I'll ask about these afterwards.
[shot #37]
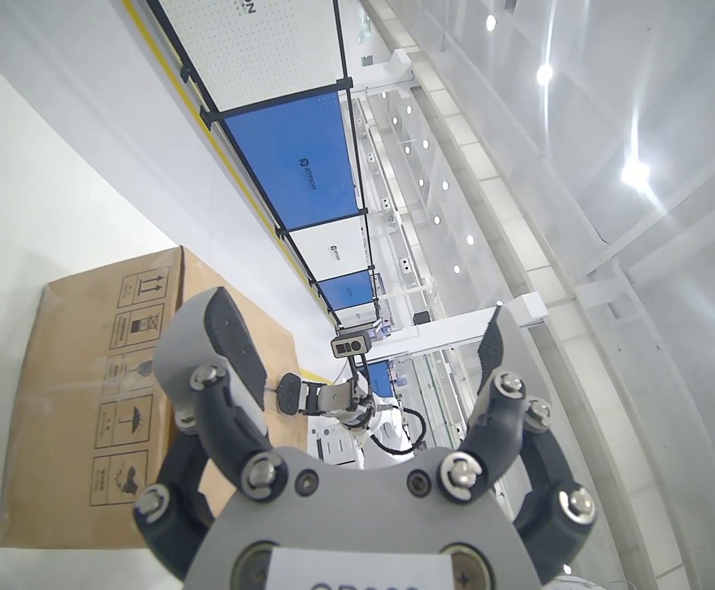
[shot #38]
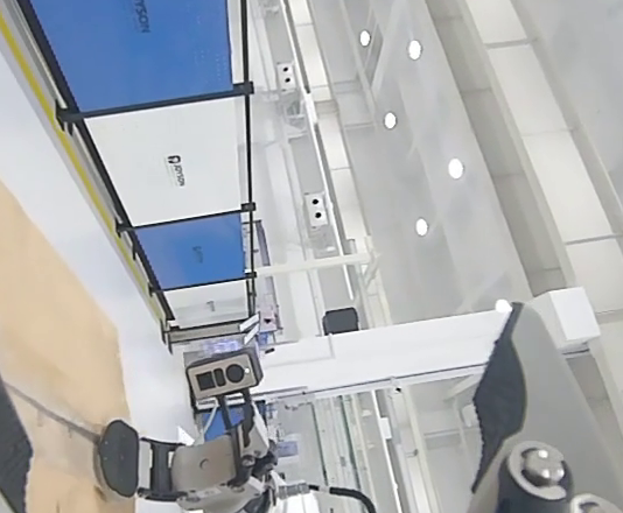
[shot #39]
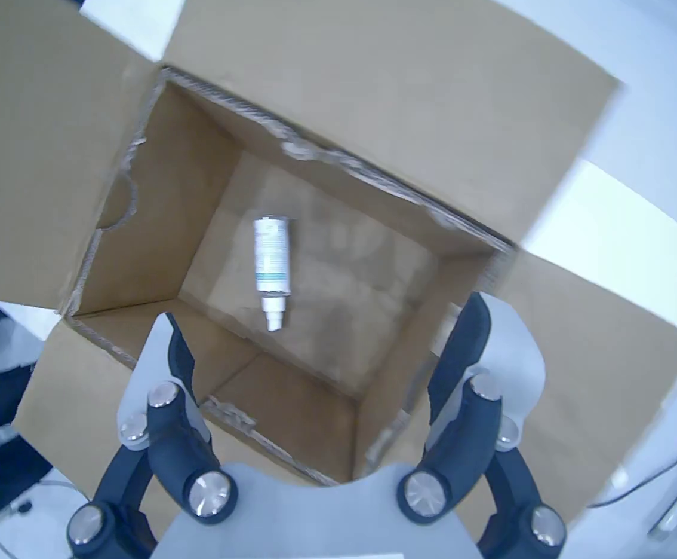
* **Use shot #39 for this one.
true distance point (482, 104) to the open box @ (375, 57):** 7.8 centimeters
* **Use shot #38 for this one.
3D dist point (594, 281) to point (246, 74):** 404.0 centimeters
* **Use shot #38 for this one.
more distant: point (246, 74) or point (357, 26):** Point (357, 26)
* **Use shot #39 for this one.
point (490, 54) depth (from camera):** 17.8 centimeters
